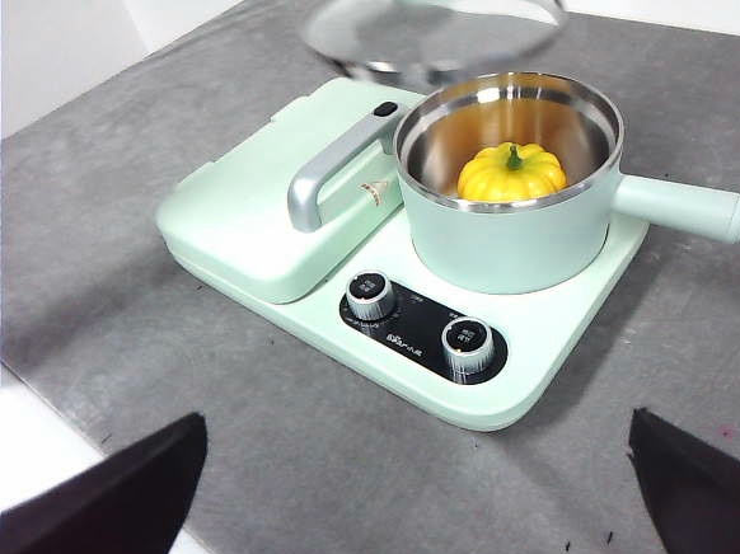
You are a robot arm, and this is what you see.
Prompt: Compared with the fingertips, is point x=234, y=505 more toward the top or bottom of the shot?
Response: bottom

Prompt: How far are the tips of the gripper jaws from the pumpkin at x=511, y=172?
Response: 33.3cm

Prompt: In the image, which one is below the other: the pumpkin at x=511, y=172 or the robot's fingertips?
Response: the robot's fingertips

